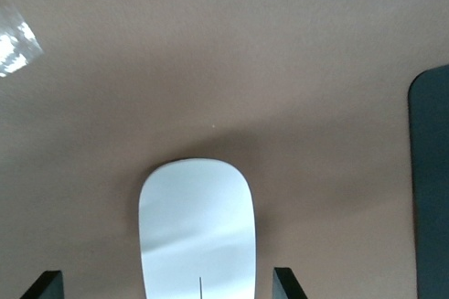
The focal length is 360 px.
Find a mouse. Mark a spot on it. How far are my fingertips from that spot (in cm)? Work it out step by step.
Where the fingertips would meet: at (169, 275), depth ≈ 16.4 cm
Mouse: at (196, 207), depth ≈ 17.8 cm
Ahead = object depth − fingertip depth = 17.8 − 16.4 = 1.4 cm
Right of the fingertips ≈ 1.2 cm
Down from the fingertips ≈ -3.0 cm
Total distance = √(ahead² + right² + down²) = √(1.4² + 1.2² + (-3.0)²) = 3.5 cm
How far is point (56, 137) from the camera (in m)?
0.173
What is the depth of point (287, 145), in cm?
18.2
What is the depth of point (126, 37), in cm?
16.0
